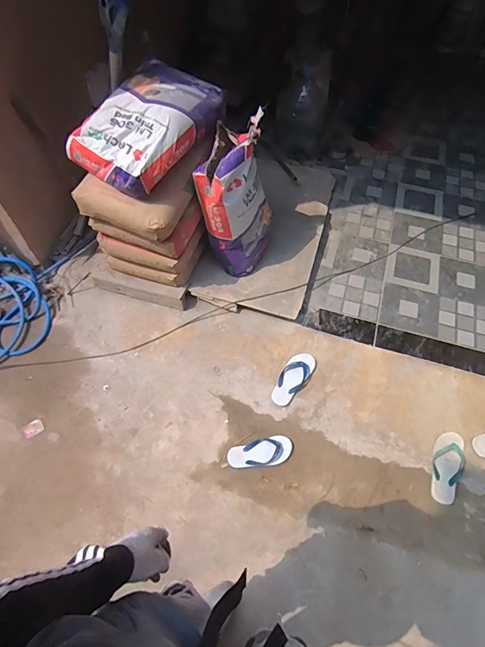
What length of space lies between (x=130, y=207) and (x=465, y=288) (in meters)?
1.640

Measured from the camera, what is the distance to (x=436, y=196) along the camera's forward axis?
229.3 centimetres

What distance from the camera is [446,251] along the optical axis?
6.596ft

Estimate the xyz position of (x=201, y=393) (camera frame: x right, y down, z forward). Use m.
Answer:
(-0.181, 0.311, 1.647)

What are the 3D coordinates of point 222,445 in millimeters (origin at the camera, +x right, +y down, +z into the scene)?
(-84, 502, 1524)

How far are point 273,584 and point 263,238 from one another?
1.389 m

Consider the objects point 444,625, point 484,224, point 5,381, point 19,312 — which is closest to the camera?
point 444,625

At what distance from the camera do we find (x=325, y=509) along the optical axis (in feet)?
4.563

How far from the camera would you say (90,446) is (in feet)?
5.061

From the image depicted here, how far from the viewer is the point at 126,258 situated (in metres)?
1.678

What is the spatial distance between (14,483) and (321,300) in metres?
1.522

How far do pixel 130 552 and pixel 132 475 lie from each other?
3.192 feet

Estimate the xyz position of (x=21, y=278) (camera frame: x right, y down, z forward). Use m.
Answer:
(-1.181, -0.238, 1.976)

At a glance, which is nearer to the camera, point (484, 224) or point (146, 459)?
point (146, 459)

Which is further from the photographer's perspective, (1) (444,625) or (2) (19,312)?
(2) (19,312)

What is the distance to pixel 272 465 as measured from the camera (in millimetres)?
1464

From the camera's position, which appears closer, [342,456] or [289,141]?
[342,456]

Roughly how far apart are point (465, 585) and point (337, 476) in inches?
20.06

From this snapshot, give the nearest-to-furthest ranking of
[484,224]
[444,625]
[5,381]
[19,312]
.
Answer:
[444,625] < [5,381] < [19,312] < [484,224]

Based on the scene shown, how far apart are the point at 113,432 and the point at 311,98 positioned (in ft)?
7.145

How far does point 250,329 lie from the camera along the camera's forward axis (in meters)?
1.741

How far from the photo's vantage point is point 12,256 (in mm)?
1938

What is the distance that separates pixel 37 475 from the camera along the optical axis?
1.483m
